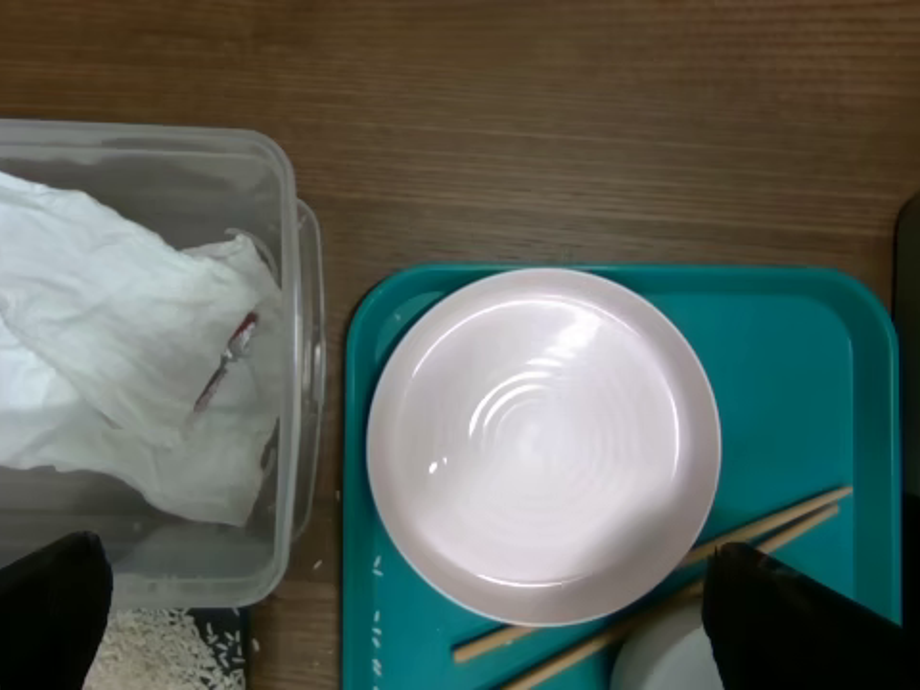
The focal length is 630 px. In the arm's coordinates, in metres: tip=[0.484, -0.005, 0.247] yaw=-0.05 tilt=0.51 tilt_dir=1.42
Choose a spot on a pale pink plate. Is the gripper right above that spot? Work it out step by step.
Pale pink plate: at (543, 434)
Going straight down, the gripper lands at: (383, 432)
Gap right in the image ≈ 0.087 m
Gap up in the image ≈ -0.002 m
Image right, in the arm's axes = (cos(yaw), sin(yaw)) = (cos(-0.05), sin(-0.05)) = (0.999, -0.050)
Image up, in the arm's axes = (-sin(yaw), cos(yaw)) = (0.050, 0.999)
Move = gap right × image right + gap up × image up = 0.087 × (0.999, -0.050) + (-0.002) × (0.050, 0.999) = (0.087, -0.006) m
New position = tip + move = (0.484, -0.005) + (0.087, -0.006) = (0.571, -0.011) m
Length of the move = √(0.087² + (-0.006)²) = 0.087 m
Lined up (within 0.02 m)? 0.087 ≥ 0.02, so no
